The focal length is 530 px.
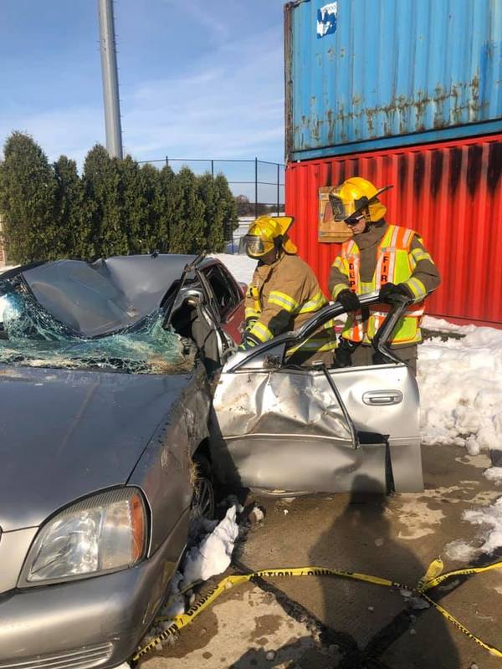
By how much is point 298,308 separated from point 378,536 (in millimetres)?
1428

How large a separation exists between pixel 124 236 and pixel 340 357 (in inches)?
477

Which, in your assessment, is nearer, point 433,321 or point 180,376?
point 180,376

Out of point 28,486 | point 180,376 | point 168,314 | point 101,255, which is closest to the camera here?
point 28,486

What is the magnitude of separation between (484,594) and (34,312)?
2.81 metres

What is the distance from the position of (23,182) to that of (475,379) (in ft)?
38.8

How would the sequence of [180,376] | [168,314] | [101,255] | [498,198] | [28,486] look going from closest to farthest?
[28,486] → [180,376] → [168,314] → [498,198] → [101,255]

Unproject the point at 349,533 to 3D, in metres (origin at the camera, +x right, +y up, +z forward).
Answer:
(0.54, -1.10, 2.92)

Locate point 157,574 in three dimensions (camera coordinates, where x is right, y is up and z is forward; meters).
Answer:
(-0.32, -0.82, 1.81)

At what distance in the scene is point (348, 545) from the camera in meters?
2.81

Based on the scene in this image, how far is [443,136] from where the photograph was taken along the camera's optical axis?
6516 mm

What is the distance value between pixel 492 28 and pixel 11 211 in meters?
11.2

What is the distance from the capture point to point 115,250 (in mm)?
14711

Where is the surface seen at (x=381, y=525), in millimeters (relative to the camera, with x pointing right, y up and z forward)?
(734, -1078, 2977)

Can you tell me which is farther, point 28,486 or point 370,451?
point 370,451

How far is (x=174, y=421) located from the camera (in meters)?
2.19

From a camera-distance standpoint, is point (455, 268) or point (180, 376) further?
point (455, 268)

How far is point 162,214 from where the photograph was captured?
51.7ft

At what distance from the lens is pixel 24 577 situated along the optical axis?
1628 mm

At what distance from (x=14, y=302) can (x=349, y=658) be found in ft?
8.48

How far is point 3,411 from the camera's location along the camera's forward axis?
2082 millimetres

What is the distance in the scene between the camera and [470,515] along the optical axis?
307cm

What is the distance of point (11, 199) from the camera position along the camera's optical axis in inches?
508
